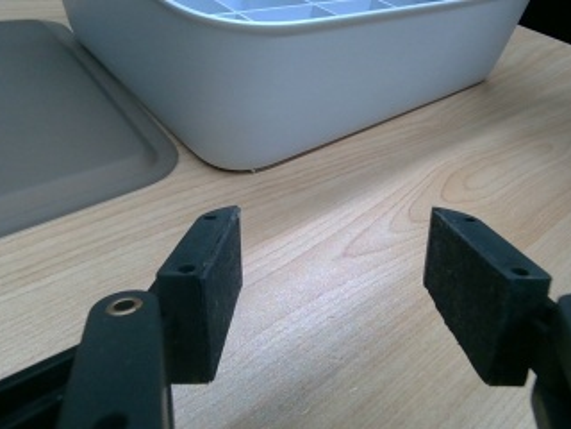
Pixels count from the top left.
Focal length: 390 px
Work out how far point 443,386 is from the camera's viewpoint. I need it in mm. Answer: 134 mm
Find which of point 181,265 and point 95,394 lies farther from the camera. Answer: point 181,265
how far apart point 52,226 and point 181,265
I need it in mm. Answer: 123 mm
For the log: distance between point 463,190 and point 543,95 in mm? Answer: 196 mm
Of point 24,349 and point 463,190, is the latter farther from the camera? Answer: yes
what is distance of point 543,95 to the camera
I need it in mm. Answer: 337 mm
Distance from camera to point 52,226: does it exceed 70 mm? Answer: yes
